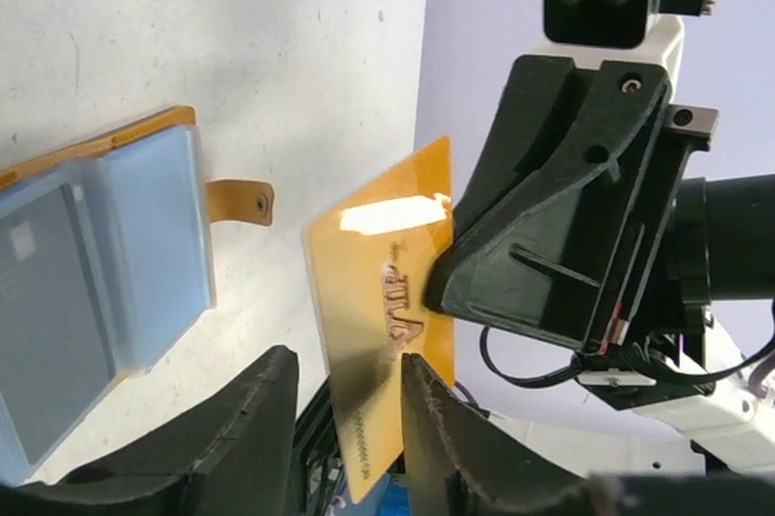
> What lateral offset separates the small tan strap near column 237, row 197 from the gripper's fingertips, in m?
0.061 m left
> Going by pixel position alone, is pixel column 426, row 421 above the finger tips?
no
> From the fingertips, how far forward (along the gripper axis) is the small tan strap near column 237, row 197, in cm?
14.4 cm
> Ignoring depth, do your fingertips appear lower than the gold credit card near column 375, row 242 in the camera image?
yes
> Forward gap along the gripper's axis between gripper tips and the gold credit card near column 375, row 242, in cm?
1.3 cm
